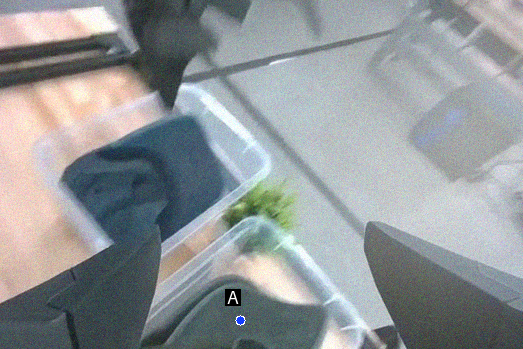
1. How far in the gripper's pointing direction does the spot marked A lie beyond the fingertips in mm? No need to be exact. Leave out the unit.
236
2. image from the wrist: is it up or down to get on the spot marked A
down
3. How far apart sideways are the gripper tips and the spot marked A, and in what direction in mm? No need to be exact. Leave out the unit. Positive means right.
-9
